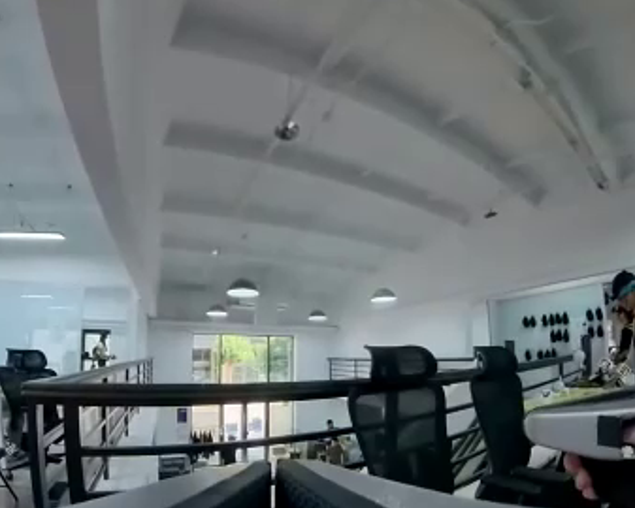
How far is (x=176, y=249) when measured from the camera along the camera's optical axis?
17.879 ft

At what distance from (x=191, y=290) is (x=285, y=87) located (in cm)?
497.1

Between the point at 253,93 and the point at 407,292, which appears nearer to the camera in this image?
the point at 253,93

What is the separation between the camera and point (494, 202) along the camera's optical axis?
479.8 centimetres

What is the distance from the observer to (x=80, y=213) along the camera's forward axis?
4.213 m

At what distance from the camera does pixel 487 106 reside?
2.899 meters

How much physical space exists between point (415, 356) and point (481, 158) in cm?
342.2

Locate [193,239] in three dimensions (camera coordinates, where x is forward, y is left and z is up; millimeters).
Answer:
(5549, 2520, 357)

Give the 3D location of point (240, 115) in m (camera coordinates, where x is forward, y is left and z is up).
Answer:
(3.129, 0.829, 1.605)

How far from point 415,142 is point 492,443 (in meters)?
3.464

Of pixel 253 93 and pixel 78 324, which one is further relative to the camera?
pixel 78 324

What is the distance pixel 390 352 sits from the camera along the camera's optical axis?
1.072 meters

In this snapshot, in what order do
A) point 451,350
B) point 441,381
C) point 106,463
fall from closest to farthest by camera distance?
point 441,381 → point 106,463 → point 451,350

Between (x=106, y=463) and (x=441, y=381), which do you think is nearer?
(x=441, y=381)

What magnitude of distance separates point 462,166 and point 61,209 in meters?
6.591

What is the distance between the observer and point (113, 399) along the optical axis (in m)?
0.721

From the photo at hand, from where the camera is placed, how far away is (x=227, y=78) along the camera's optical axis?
2613 millimetres

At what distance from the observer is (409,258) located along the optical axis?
6.517 m

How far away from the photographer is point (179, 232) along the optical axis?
17.226ft

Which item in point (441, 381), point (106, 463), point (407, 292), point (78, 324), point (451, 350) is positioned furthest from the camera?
point (407, 292)

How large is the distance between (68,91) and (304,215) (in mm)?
4475

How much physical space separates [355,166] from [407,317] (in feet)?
12.215

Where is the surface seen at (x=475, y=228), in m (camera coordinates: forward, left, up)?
(5.554, -3.154, 0.593)
